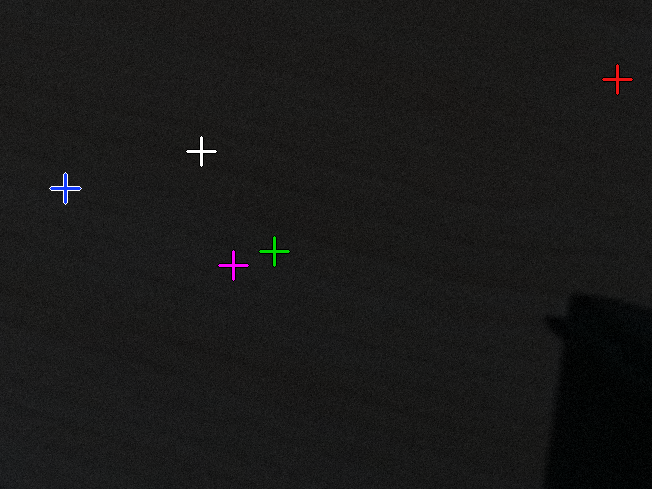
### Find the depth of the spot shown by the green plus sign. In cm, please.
17.9 centimetres

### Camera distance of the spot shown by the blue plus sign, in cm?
18.2 centimetres

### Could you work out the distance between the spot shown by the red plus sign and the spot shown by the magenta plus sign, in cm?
9.6 centimetres

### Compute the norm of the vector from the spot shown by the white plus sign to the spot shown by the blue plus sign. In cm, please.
2.8 centimetres

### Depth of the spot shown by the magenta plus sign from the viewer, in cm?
17.6 centimetres

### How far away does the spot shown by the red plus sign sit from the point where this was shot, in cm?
21.8 centimetres

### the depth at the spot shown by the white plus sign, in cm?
19.2 centimetres

